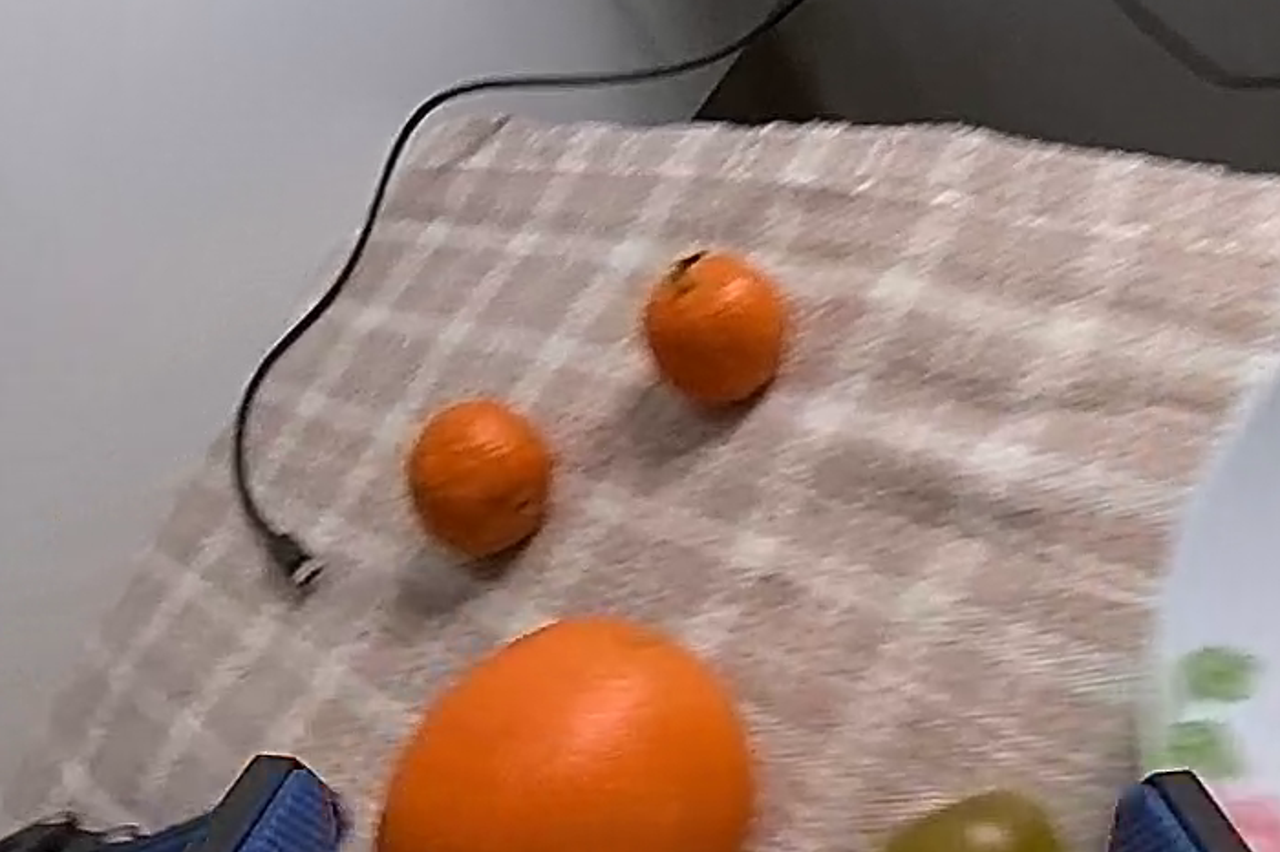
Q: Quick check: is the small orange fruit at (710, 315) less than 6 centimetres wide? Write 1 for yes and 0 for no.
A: 1
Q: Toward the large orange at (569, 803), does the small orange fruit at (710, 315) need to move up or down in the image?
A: down
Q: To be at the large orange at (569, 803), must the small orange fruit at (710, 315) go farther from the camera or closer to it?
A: closer
